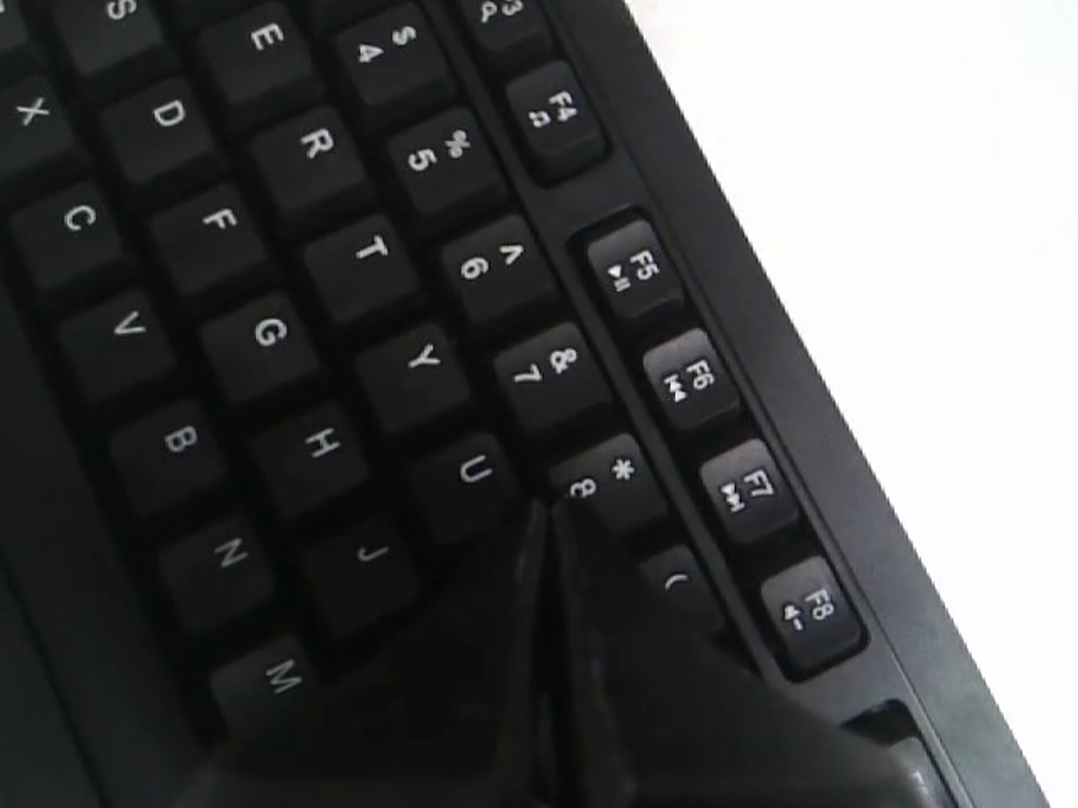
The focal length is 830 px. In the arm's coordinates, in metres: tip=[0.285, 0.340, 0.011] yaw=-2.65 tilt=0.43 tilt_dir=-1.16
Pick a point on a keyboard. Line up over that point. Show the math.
Keyboard: pixel (261, 337)
Spot straight below the gripper: (545, 594)
Offset right in the picture ≈ -0.045 m
Offset up in the picture ≈ 0.039 m
Picture right, in the arm's axes = (cos(yaw), sin(yaw)) = (cos(-2.65), sin(-2.65)) = (-0.882, -0.472)
Picture up, in the arm's axes = (-sin(yaw), cos(yaw)) = (0.472, -0.882)
Move = offset right × picture right + offset up × picture up = -0.045 × (-0.882, -0.472) + 0.039 × (0.472, -0.882) = (0.058, -0.013) m
New position = tip + move = (0.285, 0.340) + (0.058, -0.013) = (0.343, 0.327) m
Length of the move = √(0.058² + (-0.013)²) = 0.059 m
Lined up to begin with (within 0.02 m)? 0.059 ≥ 0.02, so no
